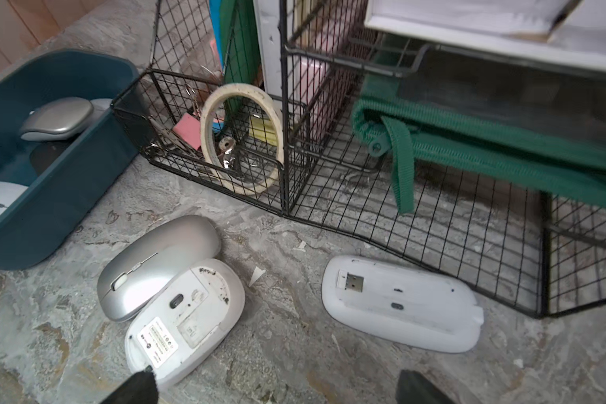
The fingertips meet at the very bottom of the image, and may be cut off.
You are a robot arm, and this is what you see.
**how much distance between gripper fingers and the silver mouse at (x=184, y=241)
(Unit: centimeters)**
17.3

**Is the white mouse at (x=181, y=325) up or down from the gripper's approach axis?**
down

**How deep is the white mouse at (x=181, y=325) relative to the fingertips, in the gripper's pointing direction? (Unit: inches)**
3.3

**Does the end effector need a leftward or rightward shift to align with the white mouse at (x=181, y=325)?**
left

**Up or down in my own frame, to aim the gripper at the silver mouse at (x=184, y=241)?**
down

